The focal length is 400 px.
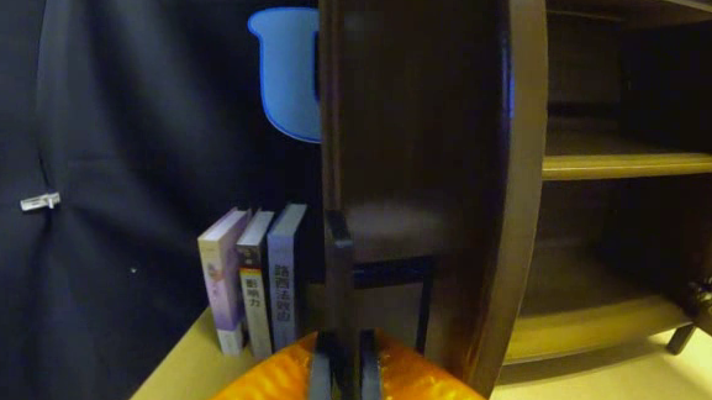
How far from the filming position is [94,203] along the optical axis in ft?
2.59

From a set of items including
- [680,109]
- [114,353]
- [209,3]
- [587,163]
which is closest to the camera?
[587,163]

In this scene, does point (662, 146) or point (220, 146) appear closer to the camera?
point (662, 146)

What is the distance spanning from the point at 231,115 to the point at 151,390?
0.62 metres

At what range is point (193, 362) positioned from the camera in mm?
577

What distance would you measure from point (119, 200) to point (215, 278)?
443mm

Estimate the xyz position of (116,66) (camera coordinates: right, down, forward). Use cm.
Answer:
(-53.5, -31.9, 71.2)

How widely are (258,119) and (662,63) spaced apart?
810mm

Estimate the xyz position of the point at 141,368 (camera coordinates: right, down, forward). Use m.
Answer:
(-0.617, 0.596, 0.953)

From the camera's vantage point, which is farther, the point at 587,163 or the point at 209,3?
the point at 209,3

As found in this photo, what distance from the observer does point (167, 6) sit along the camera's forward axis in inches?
27.03

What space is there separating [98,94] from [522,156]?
91.9 centimetres

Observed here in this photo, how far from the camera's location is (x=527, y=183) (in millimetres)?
97

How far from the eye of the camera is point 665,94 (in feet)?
1.67

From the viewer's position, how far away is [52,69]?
642 millimetres

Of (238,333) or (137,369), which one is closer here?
(238,333)

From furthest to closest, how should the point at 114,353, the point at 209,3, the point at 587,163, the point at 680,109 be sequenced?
the point at 114,353, the point at 209,3, the point at 680,109, the point at 587,163

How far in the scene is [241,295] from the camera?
1.978 feet

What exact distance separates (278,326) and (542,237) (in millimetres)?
567

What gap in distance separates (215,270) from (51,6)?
766 mm

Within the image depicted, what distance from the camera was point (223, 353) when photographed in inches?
24.31

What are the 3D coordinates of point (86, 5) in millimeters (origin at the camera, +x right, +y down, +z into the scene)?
(-620, -478, 641)

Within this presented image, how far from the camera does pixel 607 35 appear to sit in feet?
2.06
